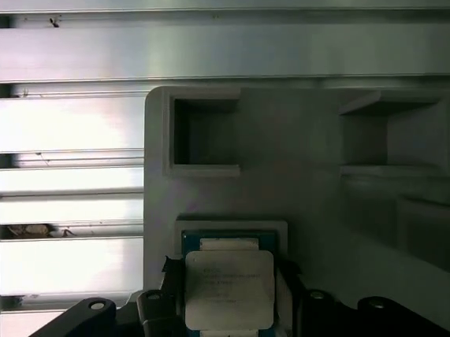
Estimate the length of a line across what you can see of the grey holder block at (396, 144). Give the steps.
Actual span ≈ 3.7 cm
Edges: (396, 91), (396, 175)
Span in pixels = 175 − 91 = 84 px
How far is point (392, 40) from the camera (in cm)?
18.0
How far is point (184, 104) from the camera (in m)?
0.15
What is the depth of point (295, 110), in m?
0.17
